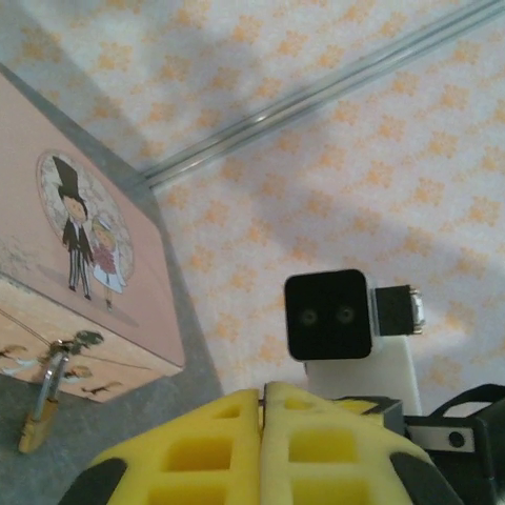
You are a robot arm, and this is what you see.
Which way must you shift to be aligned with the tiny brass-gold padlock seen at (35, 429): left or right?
Left.
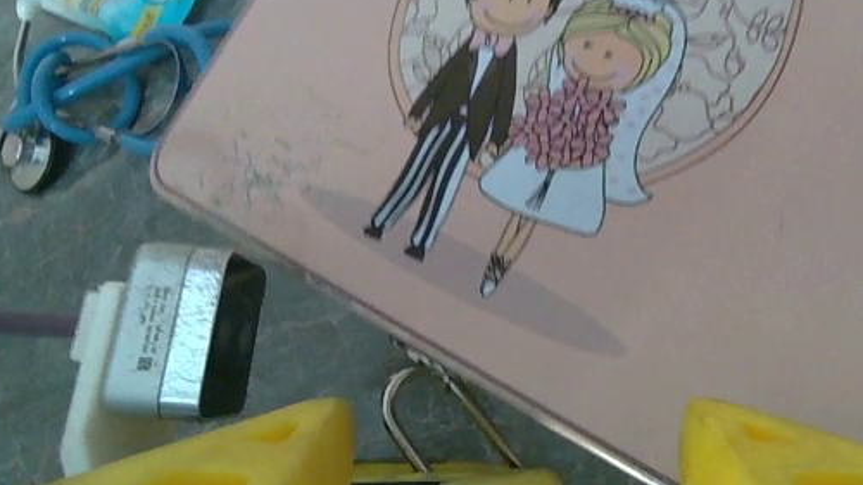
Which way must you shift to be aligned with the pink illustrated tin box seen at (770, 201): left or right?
Right.
